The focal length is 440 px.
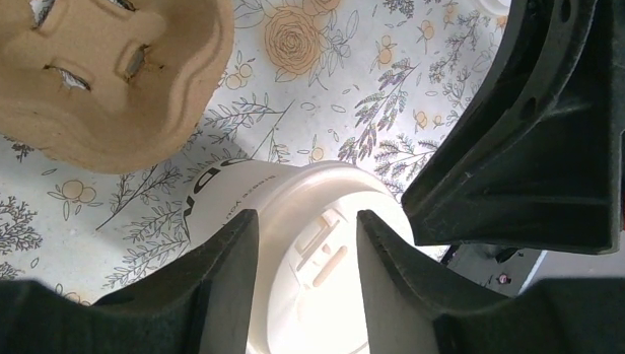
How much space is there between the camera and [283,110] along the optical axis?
282mm

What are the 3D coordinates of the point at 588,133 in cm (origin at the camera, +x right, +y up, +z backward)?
(9.7, 1.5, -15.1)

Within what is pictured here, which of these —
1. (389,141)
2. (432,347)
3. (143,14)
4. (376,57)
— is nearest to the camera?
(432,347)

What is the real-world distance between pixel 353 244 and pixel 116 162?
0.107 m

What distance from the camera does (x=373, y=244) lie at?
109 mm

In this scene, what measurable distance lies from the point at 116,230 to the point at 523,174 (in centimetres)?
20.6

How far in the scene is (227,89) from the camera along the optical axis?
25.9cm

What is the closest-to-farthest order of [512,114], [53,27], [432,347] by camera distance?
[432,347] → [512,114] → [53,27]

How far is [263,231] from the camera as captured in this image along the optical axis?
157 millimetres

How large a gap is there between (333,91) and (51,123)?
0.584 ft

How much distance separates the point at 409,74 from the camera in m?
0.333

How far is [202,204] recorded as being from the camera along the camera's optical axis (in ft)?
0.796

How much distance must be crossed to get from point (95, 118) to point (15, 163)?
0.172 ft

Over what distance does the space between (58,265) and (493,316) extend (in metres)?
0.241

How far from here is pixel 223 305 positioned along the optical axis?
0.089m

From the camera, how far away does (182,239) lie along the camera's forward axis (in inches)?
10.34

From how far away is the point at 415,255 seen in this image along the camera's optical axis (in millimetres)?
101

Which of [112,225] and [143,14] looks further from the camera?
[112,225]

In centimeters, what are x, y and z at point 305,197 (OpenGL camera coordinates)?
(-0.2, -0.7, -16.2)

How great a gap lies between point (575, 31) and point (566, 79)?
0.015 metres

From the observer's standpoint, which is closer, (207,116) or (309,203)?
(309,203)

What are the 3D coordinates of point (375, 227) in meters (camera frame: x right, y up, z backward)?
(0.018, -0.014, -0.123)

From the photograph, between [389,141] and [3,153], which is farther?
[389,141]
